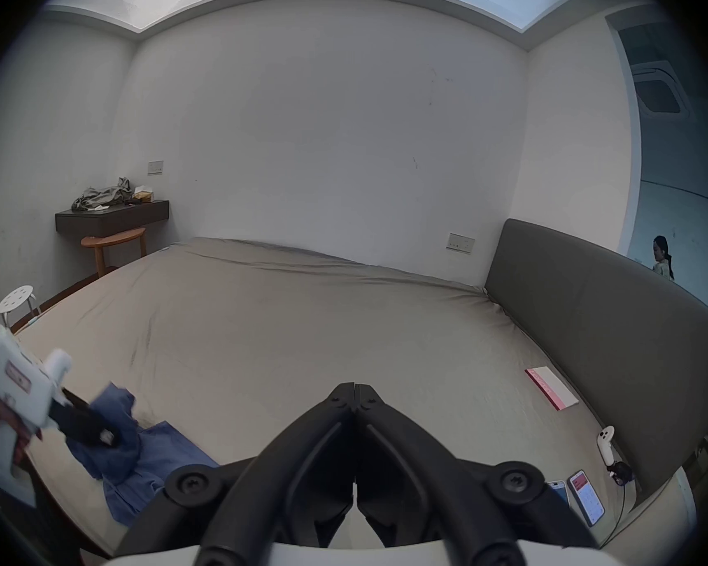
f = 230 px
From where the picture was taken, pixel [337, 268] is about 123 cm away.
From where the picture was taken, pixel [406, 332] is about 78 cm away.
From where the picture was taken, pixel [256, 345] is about 57 cm away.
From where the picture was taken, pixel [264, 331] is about 63 cm away.
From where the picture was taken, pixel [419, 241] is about 137 cm away.
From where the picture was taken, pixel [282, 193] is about 128 cm away.
